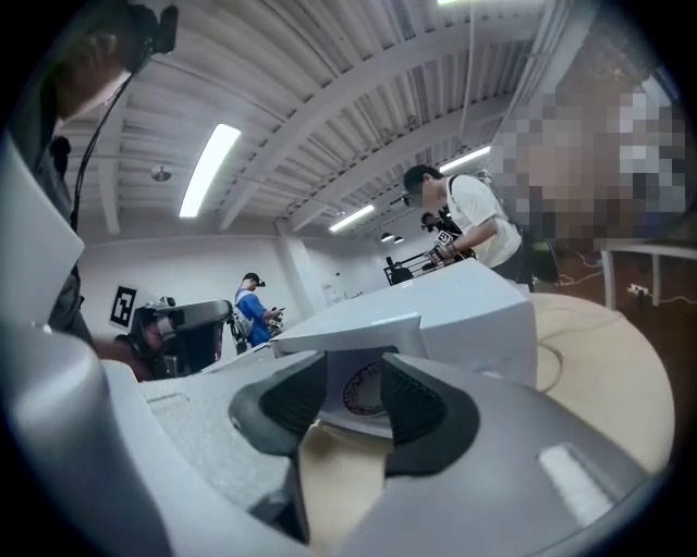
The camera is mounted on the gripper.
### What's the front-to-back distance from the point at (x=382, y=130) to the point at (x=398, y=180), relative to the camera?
5.8 feet.

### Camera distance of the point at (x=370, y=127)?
6.2 feet.

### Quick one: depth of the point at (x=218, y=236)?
7.5 feet.

